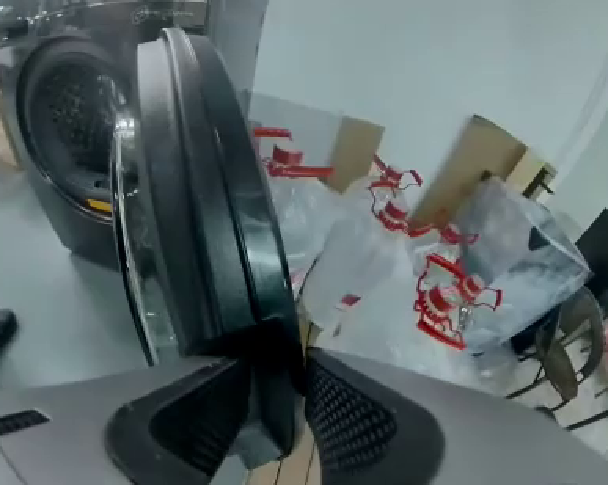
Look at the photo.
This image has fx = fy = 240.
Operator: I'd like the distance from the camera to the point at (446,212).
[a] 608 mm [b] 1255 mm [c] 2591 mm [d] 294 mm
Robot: [b] 1255 mm
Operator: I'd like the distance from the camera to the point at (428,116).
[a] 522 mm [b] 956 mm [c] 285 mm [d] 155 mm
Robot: [b] 956 mm
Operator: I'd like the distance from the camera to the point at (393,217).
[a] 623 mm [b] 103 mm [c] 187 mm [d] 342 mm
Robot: [a] 623 mm
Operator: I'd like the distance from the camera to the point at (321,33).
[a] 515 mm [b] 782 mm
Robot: [b] 782 mm
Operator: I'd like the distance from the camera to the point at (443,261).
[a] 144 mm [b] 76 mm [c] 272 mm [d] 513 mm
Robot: [d] 513 mm
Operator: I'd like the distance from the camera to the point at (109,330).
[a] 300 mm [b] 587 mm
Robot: [b] 587 mm
